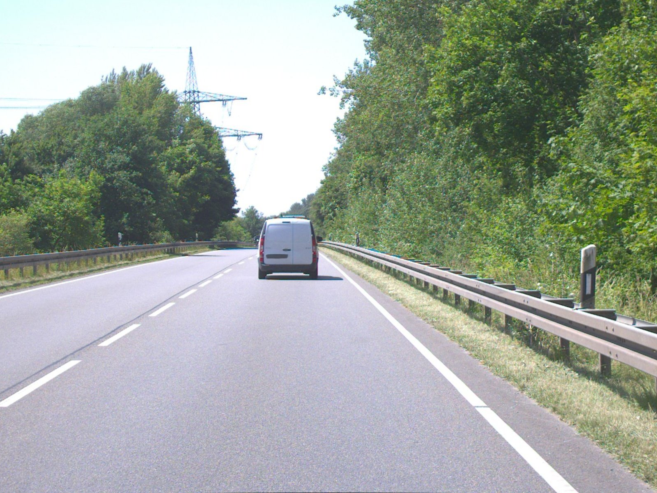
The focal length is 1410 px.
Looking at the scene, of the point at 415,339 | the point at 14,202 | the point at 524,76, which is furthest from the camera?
the point at 14,202

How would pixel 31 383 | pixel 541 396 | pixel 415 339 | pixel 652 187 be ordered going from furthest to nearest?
1. pixel 652 187
2. pixel 415 339
3. pixel 31 383
4. pixel 541 396

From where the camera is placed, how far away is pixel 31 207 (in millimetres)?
58656

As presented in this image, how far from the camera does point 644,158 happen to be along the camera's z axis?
26.0m

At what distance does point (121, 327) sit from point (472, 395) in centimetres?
925

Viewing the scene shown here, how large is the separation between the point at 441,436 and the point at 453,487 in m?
1.99

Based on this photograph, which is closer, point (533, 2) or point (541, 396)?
point (541, 396)

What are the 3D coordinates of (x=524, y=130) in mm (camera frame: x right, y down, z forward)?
(5198, -3043, 37342)

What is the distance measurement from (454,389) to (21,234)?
4038cm

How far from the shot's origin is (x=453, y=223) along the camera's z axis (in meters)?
48.6

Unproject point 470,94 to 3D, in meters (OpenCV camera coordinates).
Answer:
(3.91, -4.16, 38.80)

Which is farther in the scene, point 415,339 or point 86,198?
point 86,198

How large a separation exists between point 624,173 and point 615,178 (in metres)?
1.34

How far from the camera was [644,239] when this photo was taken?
80.3 feet

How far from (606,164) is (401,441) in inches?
734

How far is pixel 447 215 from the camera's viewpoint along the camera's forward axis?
162ft

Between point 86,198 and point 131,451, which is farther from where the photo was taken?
point 86,198

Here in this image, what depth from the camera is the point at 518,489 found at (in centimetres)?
823

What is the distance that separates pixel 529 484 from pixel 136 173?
239 feet

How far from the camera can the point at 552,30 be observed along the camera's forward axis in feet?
126

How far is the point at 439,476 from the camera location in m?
8.59

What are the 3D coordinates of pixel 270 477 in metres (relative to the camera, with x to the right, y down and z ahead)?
(-0.35, 1.39, 8.55)

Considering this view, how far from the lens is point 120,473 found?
28.4 ft
